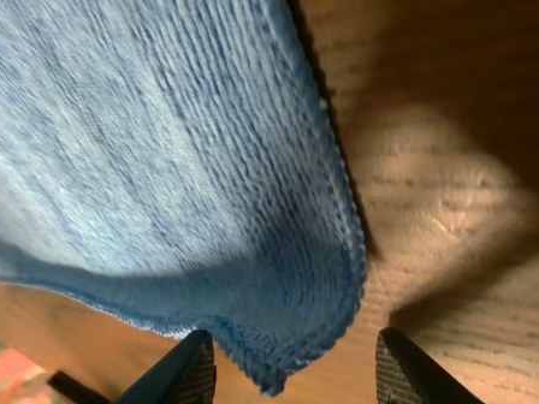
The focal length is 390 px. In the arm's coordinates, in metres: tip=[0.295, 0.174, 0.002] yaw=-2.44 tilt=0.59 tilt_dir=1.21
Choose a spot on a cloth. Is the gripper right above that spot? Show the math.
Cloth: pixel (124, 152)
Going straight down, the gripper lands at: (299, 343)
Error right in the image ≈ -0.061 m
Error up in the image ≈ 0.032 m
Image right, in the arm's axes = (cos(yaw), sin(yaw)) = (cos(-2.44), sin(-2.44)) = (-0.764, -0.645)
Image up, in the arm's axes = (-sin(yaw), cos(yaw)) = (0.645, -0.764)
Move = error right × image right + error up × image up = -0.061 × (-0.764, -0.645) + 0.032 × (0.645, -0.764) = (0.067, 0.015) m
Target = tip + move = (0.295, 0.174) + (0.067, 0.015) = (0.362, 0.189) m
Length of the move = √(0.067² + 0.015²) = 0.069 m
Lined up (within 0.02 m)? 0.069 ≥ 0.02, so no
